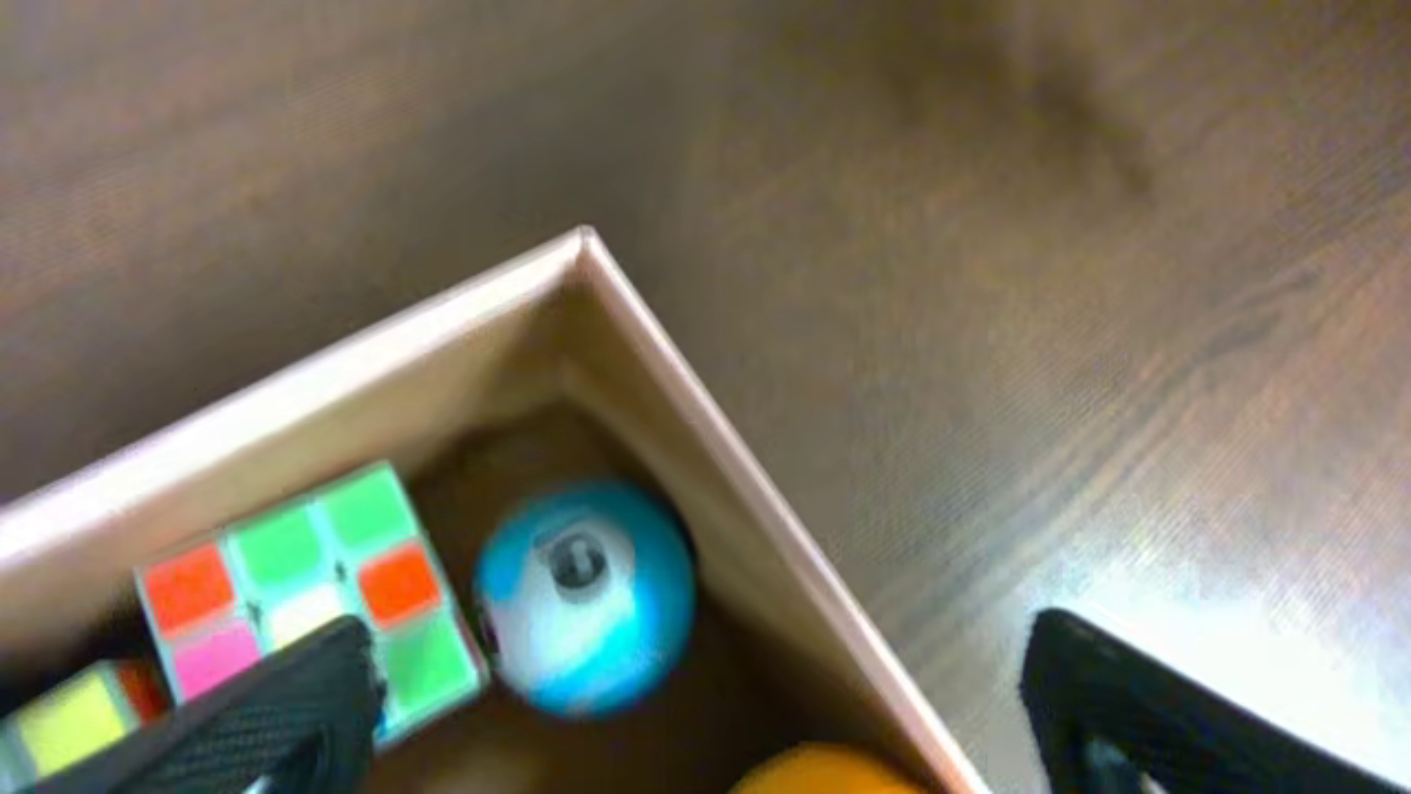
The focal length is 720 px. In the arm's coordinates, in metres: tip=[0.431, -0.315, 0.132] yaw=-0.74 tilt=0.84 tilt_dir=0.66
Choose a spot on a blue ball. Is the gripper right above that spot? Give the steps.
Blue ball: at (585, 581)
Going straight down, the gripper lands at: (640, 661)
Offset right in the image ≈ -0.015 m
Offset up in the image ≈ 0.018 m
Image right, in the arm's axes = (cos(yaw), sin(yaw)) = (cos(-0.74), sin(-0.74)) = (0.738, -0.674)
Image up, in the arm's axes = (-sin(yaw), cos(yaw)) = (0.674, 0.738)
Move = offset right * image right + offset up * image up = -0.015 * (0.738, -0.674) + 0.018 * (0.674, 0.738) = (0.001, 0.023) m
Target = tip + move = (0.431, -0.315) + (0.001, 0.023) = (0.432, -0.292) m
Distance to move = sqrt(0.001^2 + 0.023^2) = 0.023 m
Lined up (within 0.02 m)? 0.023 >= 0.02, so no
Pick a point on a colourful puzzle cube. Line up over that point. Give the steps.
Colourful puzzle cube: at (331, 559)
Going straight down, the gripper lands at: (640, 661)
Offset right in the image ≈ -0.071 m
Offset up in the image ≈ 0.020 m
Image right, in the arm's axes = (cos(yaw), sin(yaw)) = (cos(-0.74), sin(-0.74)) = (0.738, -0.674)
Image up, in the arm's axes = (-sin(yaw), cos(yaw)) = (0.674, 0.738)
Move = offset right * image right + offset up * image up = -0.071 * (0.738, -0.674) + 0.020 * (0.674, 0.738) = (-0.039, 0.063) m
Target = tip + move = (0.431, -0.315) + (-0.039, 0.063) = (0.392, -0.252) m
Distance to move = sqrt((-0.039)^2 + 0.063^2) = 0.074 m
Lined up before the move (within 0.02 m)? 0.074 >= 0.02, so no
